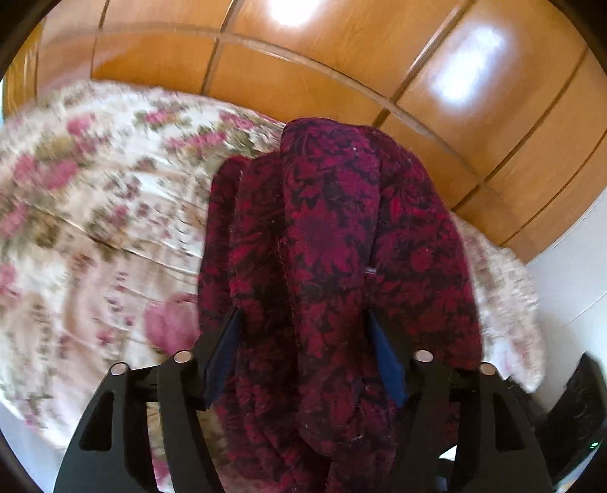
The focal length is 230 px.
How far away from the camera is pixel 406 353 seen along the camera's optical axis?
0.072 metres

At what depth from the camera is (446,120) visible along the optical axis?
1.362ft

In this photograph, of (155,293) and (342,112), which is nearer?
(155,293)

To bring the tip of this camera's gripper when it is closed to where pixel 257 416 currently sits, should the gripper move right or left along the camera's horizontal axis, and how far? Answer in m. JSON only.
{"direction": "left", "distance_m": 0.022}

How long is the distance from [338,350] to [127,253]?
0.629ft

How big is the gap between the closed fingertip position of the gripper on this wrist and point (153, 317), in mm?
119

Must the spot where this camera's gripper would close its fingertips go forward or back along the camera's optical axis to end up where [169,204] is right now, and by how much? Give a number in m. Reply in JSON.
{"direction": "forward", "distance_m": 0.084}

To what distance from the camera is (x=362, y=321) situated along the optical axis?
0.342ft

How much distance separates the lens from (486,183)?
531mm

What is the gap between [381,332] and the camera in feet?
0.284

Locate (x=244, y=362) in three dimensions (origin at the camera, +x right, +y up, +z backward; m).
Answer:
(-0.028, -0.052, -0.100)

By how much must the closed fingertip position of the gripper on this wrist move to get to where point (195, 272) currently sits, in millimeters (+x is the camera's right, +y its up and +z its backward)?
(-95, 18, -60)

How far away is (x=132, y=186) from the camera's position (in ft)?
0.663

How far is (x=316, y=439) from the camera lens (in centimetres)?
7.9

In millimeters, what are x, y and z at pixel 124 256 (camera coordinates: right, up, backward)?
(-158, -3, -163)

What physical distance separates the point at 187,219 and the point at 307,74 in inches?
15.42

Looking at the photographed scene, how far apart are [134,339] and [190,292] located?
0.210 ft

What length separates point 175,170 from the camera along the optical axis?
0.241m

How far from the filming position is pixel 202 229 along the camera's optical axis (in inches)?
8.60

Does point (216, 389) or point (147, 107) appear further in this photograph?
point (147, 107)

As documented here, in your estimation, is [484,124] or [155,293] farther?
[484,124]

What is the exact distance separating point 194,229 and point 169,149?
14.0 centimetres

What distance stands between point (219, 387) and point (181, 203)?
21.0 centimetres

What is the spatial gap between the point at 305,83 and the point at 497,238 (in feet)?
2.959

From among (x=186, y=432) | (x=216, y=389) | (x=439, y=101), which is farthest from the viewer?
(x=439, y=101)

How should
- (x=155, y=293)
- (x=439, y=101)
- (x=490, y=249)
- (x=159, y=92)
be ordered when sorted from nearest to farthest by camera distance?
(x=155, y=293) → (x=159, y=92) → (x=439, y=101) → (x=490, y=249)

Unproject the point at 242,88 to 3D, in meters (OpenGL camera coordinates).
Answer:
(-0.132, 0.357, -0.403)
